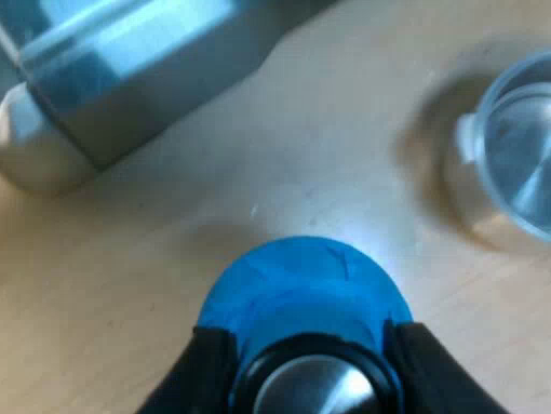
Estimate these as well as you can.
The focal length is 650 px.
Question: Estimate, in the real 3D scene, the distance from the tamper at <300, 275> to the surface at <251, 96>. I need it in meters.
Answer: approx. 0.096 m

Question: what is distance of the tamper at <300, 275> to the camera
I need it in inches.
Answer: approx. 5.4 in

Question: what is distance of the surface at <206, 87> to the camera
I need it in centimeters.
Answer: approx. 19.1 cm

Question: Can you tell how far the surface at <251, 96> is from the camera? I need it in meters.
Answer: approx. 0.217 m

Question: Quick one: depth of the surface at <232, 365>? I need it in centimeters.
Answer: approx. 10.7 cm

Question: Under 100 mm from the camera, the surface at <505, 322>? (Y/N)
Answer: N

